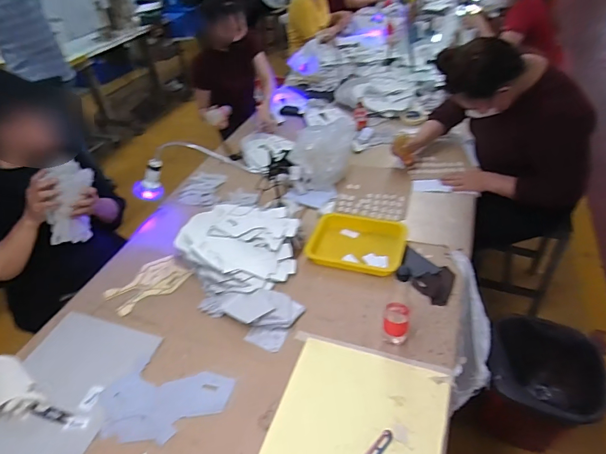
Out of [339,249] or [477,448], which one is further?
[477,448]

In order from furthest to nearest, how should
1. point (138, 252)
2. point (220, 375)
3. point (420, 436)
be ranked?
point (138, 252), point (220, 375), point (420, 436)

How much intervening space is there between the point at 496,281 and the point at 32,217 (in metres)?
1.705

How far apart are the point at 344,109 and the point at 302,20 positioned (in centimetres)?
94.4

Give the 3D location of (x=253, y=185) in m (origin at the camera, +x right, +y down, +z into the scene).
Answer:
(-0.175, -0.147, 1.410)

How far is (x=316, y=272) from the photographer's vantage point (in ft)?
3.388

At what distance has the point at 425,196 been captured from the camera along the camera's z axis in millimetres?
1276

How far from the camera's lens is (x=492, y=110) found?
114.9 centimetres

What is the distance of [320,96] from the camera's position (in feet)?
6.039

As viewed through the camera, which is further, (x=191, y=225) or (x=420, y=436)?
(x=191, y=225)

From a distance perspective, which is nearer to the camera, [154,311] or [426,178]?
[154,311]

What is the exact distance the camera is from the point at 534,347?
1.315 m

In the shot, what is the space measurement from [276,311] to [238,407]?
214 mm

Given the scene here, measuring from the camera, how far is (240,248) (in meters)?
1.026

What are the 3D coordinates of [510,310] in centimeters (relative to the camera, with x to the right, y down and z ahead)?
(90.2, 36.3, 172.9)

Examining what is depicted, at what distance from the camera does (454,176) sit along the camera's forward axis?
1.313 meters

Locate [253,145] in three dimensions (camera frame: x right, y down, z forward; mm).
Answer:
(-195, -321, 1553)

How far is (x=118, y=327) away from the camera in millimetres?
956

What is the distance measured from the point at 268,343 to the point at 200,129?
191.5 centimetres

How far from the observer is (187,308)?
0.985 metres

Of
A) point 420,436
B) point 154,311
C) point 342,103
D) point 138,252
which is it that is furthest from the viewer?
point 342,103

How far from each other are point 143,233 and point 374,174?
776mm

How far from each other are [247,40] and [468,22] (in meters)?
1.087
